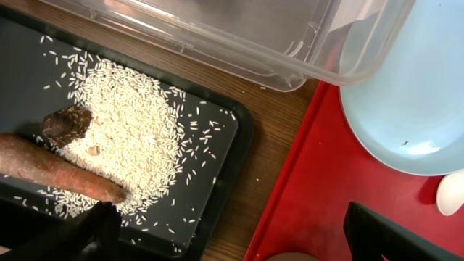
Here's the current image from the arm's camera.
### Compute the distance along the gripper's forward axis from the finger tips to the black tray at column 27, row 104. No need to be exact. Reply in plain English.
The black tray at column 27, row 104 lies ahead of the gripper tips, along the gripper axis, by 13 centimetres.

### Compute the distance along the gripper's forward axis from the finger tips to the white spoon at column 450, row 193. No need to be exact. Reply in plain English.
The white spoon at column 450, row 193 lies ahead of the gripper tips, along the gripper axis, by 11 centimetres.

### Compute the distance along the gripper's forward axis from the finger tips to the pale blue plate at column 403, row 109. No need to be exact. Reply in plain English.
The pale blue plate at column 403, row 109 lies ahead of the gripper tips, along the gripper axis, by 14 centimetres.

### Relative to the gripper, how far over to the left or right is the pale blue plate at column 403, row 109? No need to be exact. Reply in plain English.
The off-center distance of the pale blue plate at column 403, row 109 from the gripper centerline is 17 centimetres right.

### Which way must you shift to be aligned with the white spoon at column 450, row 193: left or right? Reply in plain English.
In the photo, the white spoon at column 450, row 193 is found to the right of the gripper.

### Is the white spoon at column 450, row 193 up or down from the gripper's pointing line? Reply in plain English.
In the tool frame, pointing straight at the white spoon at column 450, row 193 requires the gripper to move down.

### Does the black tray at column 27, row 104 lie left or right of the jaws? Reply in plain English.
To reach the black tray at column 27, row 104, the hand has to go left.

